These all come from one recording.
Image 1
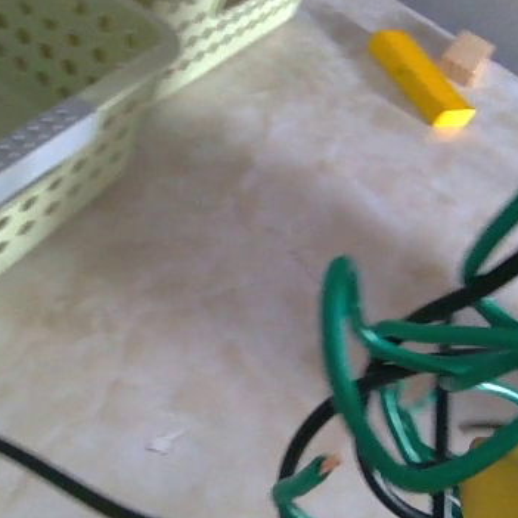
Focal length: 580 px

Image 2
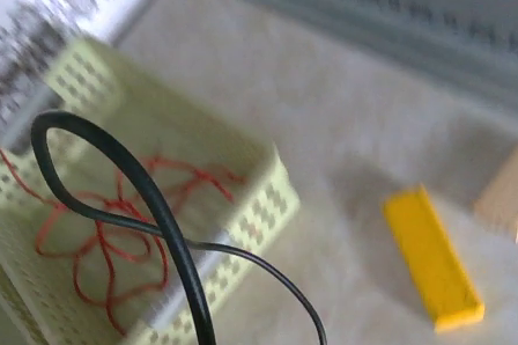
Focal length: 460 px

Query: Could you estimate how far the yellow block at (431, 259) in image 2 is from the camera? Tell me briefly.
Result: The camera is 28.8 cm from the yellow block at (431, 259) in image 2.
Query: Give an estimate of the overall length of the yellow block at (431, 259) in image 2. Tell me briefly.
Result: Estimated 9.6 cm.
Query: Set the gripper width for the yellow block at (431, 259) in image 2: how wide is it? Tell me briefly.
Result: It's about 3.1 cm across.
